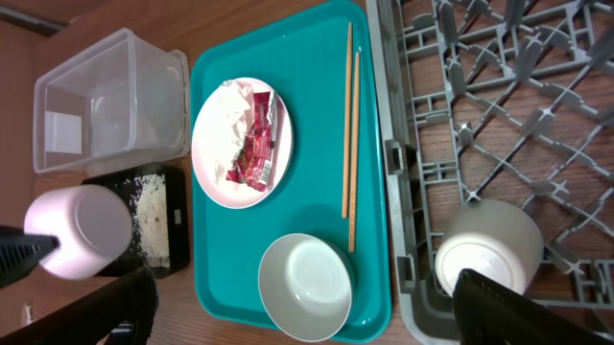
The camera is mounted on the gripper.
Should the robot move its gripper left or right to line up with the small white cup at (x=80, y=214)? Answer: Left
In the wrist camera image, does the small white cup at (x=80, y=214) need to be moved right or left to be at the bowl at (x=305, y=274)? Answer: Right
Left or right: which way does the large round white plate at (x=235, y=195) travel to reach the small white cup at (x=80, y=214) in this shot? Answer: Left
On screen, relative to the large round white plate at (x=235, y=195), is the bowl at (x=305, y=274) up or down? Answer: Down
